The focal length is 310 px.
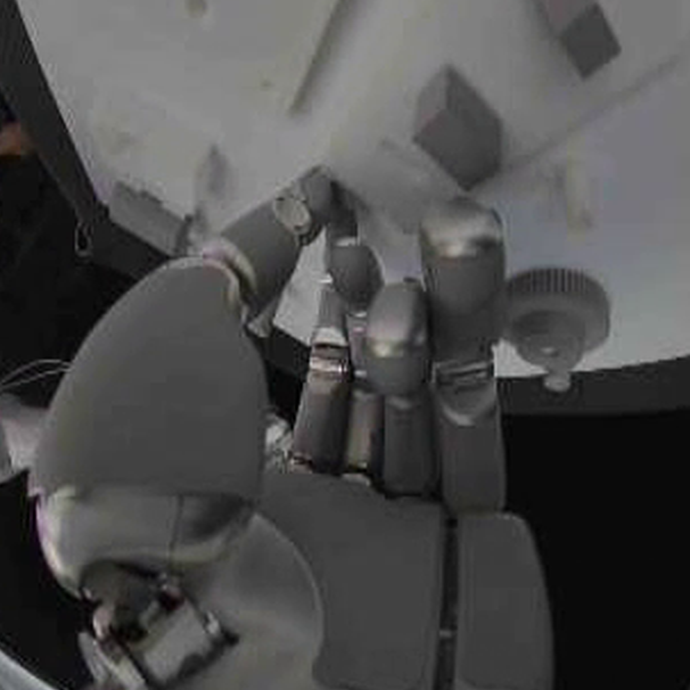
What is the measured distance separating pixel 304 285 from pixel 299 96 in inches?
4.71

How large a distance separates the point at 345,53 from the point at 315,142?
0.039m

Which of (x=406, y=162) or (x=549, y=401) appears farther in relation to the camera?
(x=549, y=401)

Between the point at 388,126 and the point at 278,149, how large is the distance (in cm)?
5.8

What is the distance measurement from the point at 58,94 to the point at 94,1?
10.3cm

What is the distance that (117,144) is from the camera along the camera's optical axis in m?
0.132

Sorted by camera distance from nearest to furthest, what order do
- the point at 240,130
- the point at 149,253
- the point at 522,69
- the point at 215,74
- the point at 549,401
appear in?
the point at 522,69 < the point at 215,74 < the point at 240,130 < the point at 549,401 < the point at 149,253

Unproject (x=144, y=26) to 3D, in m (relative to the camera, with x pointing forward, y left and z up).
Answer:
(0.074, 0.073, 0.098)

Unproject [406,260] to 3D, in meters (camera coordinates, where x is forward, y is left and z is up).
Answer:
(0.169, -0.035, 0.036)

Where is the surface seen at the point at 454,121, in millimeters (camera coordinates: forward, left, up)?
(65, -28, 41)

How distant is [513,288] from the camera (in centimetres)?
14.8

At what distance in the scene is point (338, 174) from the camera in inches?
4.64

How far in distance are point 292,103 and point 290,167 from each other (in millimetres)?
43

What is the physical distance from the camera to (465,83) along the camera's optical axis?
71 millimetres

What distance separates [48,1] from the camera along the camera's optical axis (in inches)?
2.37

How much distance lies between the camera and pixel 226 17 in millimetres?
69

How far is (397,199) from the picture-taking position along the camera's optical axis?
0.394 feet

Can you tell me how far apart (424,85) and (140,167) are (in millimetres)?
170

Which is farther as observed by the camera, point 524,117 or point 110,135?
point 110,135

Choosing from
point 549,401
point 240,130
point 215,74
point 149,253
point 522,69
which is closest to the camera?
point 522,69

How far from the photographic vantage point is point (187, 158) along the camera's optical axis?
127 millimetres

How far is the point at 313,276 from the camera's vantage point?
7.72 inches

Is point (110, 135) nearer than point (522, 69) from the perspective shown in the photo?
No
